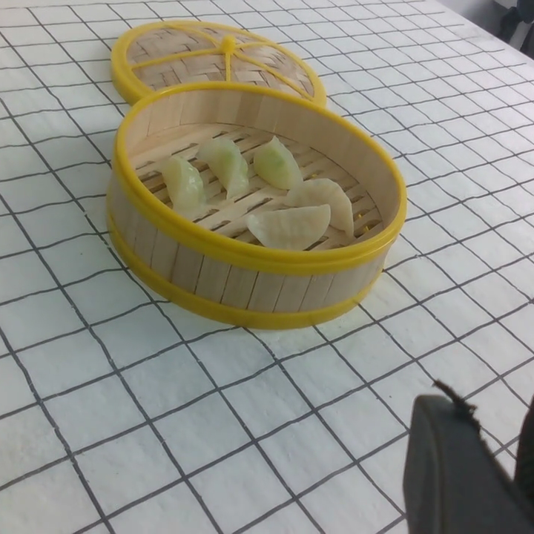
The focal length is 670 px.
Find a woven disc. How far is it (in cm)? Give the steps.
Location: (176, 53)
Edge pixels: (112, 61), (305, 63)
Apparent size = √((305 − 112)² + (63 − 61)²) = 193 px
Physical size ≈ 20.7 cm
Distance from the camera = focal length × physical size / apparent size = 670 × 20.7 / 193 = 71.9 cm
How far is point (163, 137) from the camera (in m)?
0.546
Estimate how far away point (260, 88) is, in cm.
56.7
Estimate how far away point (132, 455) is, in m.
0.366
